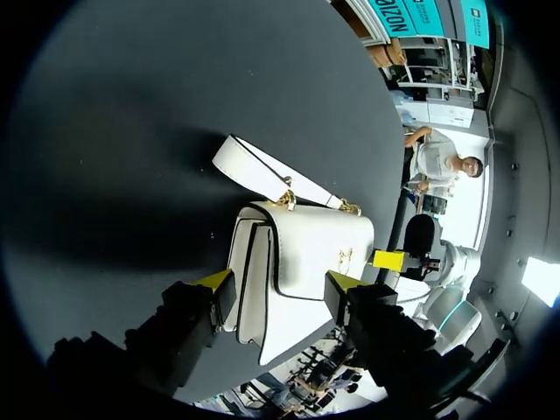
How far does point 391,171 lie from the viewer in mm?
479

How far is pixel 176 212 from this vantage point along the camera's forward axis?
11.3cm

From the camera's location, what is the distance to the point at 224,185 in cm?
13.6

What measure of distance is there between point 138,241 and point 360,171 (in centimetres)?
32.3

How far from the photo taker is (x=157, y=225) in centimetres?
10.5

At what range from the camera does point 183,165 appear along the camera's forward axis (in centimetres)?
11.0

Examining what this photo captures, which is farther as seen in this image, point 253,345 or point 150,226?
point 253,345

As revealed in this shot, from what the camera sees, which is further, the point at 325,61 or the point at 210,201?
the point at 325,61

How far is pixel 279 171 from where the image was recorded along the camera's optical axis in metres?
0.163

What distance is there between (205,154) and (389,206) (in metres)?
0.579

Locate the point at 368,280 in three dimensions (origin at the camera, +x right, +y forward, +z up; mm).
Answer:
(297, 535, -241)

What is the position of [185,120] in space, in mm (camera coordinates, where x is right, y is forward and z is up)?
(-63, 103, 59)

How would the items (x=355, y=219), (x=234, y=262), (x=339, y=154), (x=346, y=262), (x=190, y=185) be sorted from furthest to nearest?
(x=339, y=154)
(x=355, y=219)
(x=346, y=262)
(x=234, y=262)
(x=190, y=185)

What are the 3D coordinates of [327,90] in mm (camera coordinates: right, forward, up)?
(62, 199, 152)

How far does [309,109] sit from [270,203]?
4.73 inches

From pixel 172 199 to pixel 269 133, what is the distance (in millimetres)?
97

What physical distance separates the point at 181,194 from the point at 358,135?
27.9cm

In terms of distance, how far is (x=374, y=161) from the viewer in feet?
1.151

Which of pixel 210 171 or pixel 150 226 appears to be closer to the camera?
pixel 150 226

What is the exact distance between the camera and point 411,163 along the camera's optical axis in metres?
1.260

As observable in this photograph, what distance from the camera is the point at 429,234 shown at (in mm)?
235

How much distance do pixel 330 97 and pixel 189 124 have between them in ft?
0.601

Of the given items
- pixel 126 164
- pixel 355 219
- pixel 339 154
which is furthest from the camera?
pixel 339 154
